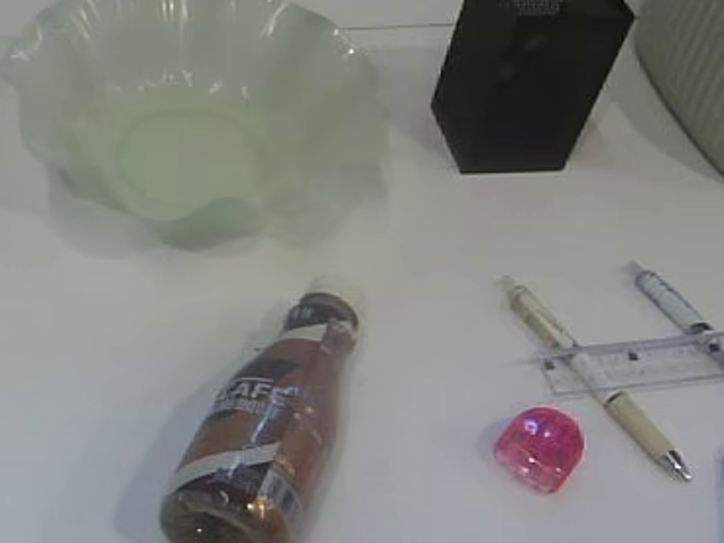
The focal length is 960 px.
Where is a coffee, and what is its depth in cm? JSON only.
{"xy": [260, 439], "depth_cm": 40.1}
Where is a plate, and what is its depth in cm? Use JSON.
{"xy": [183, 95], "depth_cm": 62.0}
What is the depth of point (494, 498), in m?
0.467
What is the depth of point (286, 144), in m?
0.601
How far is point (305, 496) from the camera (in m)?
0.408
